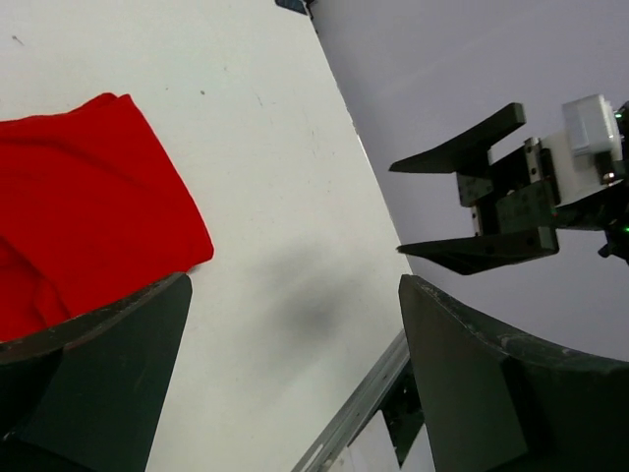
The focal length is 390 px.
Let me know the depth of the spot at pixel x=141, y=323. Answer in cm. Approximately 11 centimetres.
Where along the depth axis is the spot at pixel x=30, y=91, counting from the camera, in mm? Maybe 351 millimetres.
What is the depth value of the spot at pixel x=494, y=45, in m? 0.71 metres.
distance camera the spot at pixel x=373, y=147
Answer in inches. Somewhere near 35 inches.
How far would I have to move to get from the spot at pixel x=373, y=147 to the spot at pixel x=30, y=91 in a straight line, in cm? They're about 69 centimetres apart.
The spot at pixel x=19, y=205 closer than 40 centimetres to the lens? Yes.
